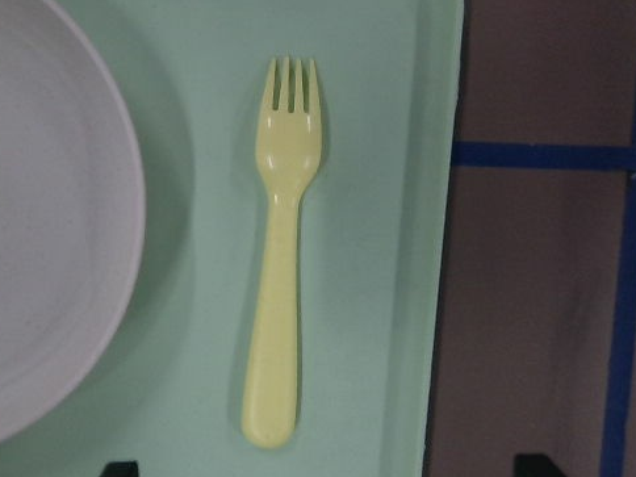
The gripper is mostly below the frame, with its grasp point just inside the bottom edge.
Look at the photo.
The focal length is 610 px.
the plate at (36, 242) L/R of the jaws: Left
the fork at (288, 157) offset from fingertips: 0.3 inches left; 3.4 inches up; 3.6 inches forward
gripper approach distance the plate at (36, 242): 3.7 inches
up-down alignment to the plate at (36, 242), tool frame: 2.1 inches up
